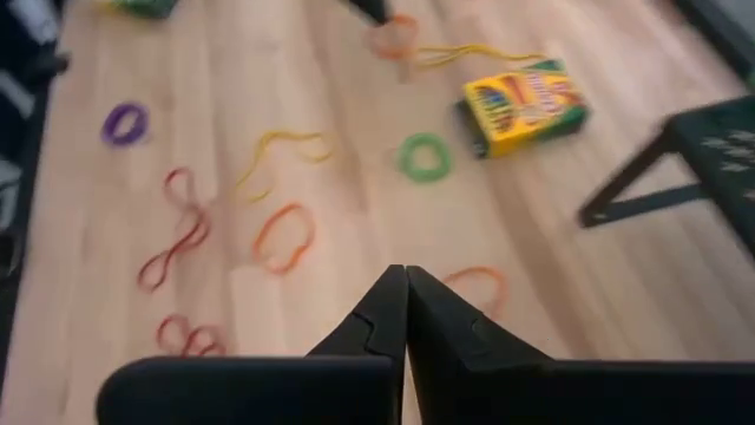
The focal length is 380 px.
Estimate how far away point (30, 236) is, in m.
0.376
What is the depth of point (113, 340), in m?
0.325
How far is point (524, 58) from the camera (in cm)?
41.0
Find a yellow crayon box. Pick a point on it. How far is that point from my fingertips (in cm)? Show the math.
Where the fingertips would meet: at (411, 279), depth: about 10.9 cm
Yellow crayon box: at (523, 106), depth: about 35.2 cm
Ahead = object depth - fingertip depth = 35.2 - 10.9 = 24.3 cm
Right of the fingertips: about 12.8 cm
Down from the fingertips: about -11.8 cm
Straight-line distance = sqrt(ahead^2 + right^2 + down^2) = sqrt(24.3^2 + 12.8^2 + (-11.8)^2) = 29.9 cm
